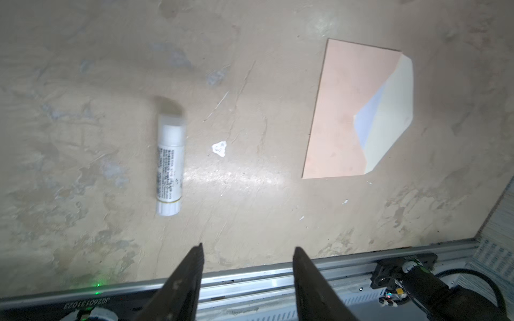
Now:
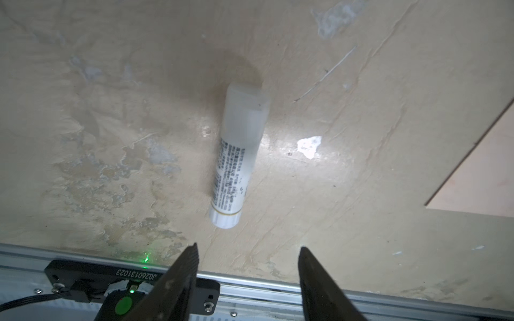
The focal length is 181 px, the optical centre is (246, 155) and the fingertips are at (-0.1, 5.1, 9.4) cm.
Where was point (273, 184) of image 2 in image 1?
[202, 180]
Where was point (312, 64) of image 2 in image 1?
[208, 100]
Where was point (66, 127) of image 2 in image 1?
[27, 158]
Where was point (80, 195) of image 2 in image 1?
[31, 221]
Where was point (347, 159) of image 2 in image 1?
[246, 154]
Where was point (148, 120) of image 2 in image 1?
[102, 144]
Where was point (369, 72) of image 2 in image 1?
[240, 102]
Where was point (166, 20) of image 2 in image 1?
[115, 81]
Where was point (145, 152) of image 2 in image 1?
[99, 169]
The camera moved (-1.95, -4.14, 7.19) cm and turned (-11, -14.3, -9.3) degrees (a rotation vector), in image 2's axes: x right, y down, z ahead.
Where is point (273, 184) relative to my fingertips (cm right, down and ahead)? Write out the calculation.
Match in image 1: (202, 180)
Lens distortion: small
Corrected for the turn = (202, 180) rotated by (11, 14.3, 9.3) degrees = (248, 141)
Disparity in y = 141 - 184 = -43 px
Pixels from centre = 141 - 155 = -14 px
Depth = (focal length * move down - pixels from centre * move ahead) / disparity = (181 * (-4.14) - (-14) * 7.19) / (-43) = (-749.34 - (-100.66)) / (-43) = -648.68 / (-43) = 15.1 cm
Right of the camera = (x - centre x) * depth / focal length = (273 - 246) * 15.1 / 181 = 2.3 cm
Down from the camera = (y - centre y) * depth / focal length = (184 - 155) * 15.1 / 181 = 2.4 cm
From the fingertips = (right, down, depth) - fingertips = (2.3, 2.4, 15.1) - (-0.1, 5.1, 9.4) = (2.4, -2.7, 5.7) cm
Between the fingers? no
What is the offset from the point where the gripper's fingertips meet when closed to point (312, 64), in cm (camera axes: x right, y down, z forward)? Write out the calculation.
Match in image 1: (208, 100)
Lens distortion: small
Corrected for the turn = (208, 100) rotated by (11, 14.3, 9.3) degrees = (265, 58)
Disparity in x = 265 - 312 = -47 px
Pixels from centre = 265 - 246 = 19 px
Depth = (focal length * move right - pixels from centre * move ahead) / disparity = (181 * (-1.95) - 19 * 7.19) / (-47) = (-352.95 - 136.61) / (-47) = -489.56 / (-47) = 10.4 cm
Right of the camera: about 3.8 cm
Down from the camera: about -4.9 cm
From the fingertips = (right, down, depth) - fingertips = (3.8, -4.9, 10.4) - (-0.1, 5.1, 9.4) = (3.9, -10.0, 1.0) cm
Between the fingers? no
